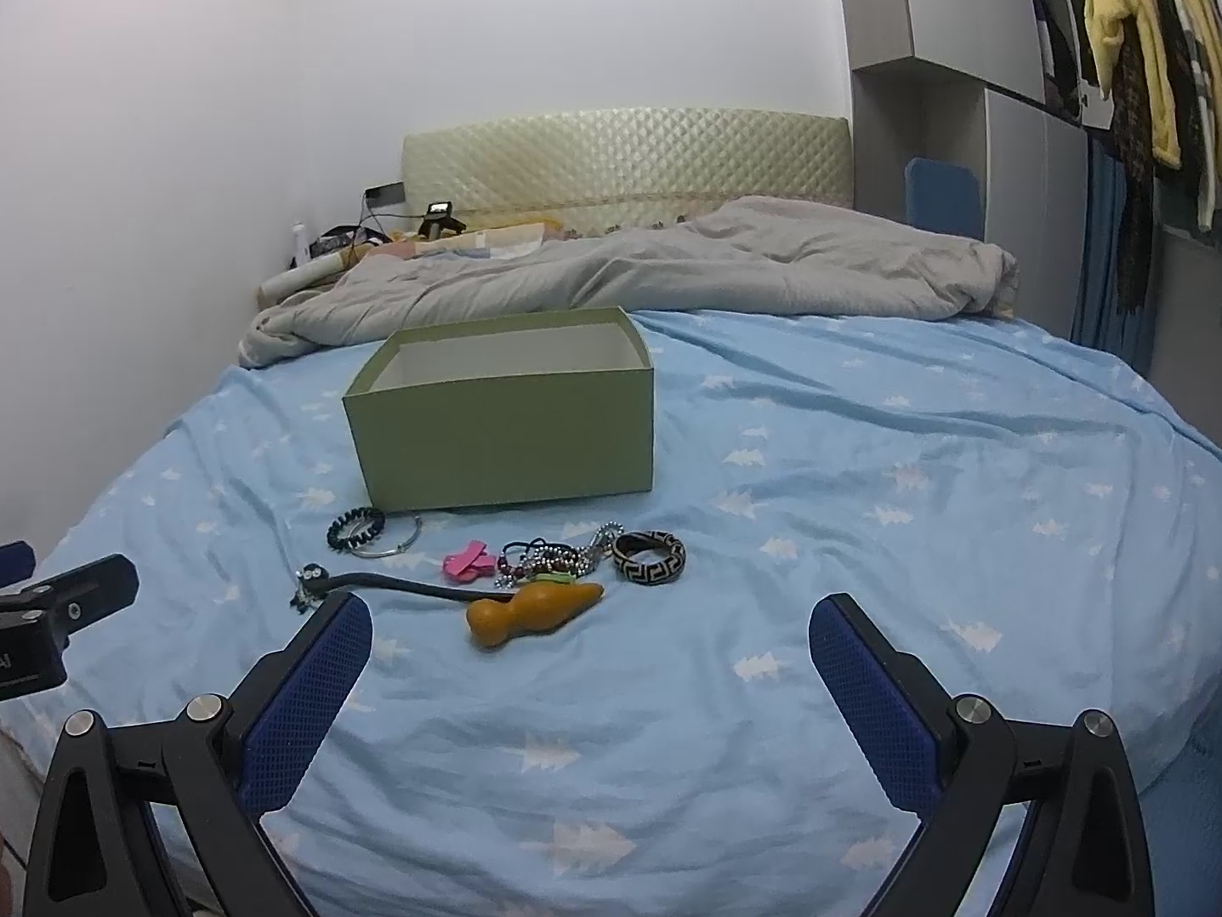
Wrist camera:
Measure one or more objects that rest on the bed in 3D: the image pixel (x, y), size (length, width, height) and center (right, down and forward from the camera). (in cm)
- orange gourd: [537, 606]; [8.1, 2.2, 2.2]; [-4.2, 9.0, 29.5] cm

